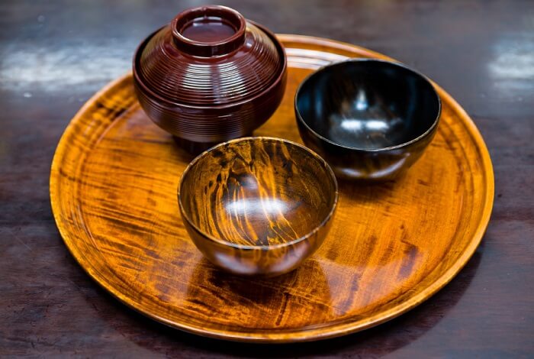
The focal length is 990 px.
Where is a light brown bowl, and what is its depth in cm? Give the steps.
Position in the image: (258, 205)
Endpoints: (180, 206), (336, 202)
Size in the image = sqrt((336 - 180)^2 + (206 - 202)^2) = 156 px
Physical size ≈ 12.0 cm
Depth = focal length * physical size / size in the image = 990 * 12.0 / 156 = 76.2 cm
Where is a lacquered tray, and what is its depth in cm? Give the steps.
Position in the image: (307, 298)
Endpoints: (53, 212), (480, 234)
Size in the image = sqrt((480 - 53)^2 + (234 - 212)^2) = 428 px
Physical size ≈ 32.8 cm
Depth = focal length * physical size / size in the image = 990 * 32.8 / 428 = 75.9 cm
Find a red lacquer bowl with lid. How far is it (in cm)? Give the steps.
Position in the image: (209, 76)
Endpoints: (136, 88), (285, 65)
Size in the image = sqrt((285 - 136)^2 + (88 - 65)^2) = 151 px
Physical size ≈ 11.9 cm
Depth = focal length * physical size / size in the image = 990 * 11.9 / 151 = 78.0 cm
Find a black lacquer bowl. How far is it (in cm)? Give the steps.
Position in the image: (368, 117)
Endpoints: (296, 111), (438, 121)
Size in the image = sqrt((438 - 296)^2 + (121 - 111)^2) = 142 px
Physical size ≈ 12.2 cm
Depth = focal length * physical size / size in the image = 990 * 12.2 / 142 = 85.1 cm
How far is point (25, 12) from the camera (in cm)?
101.1
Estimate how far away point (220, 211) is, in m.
0.768
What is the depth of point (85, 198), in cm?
79.3
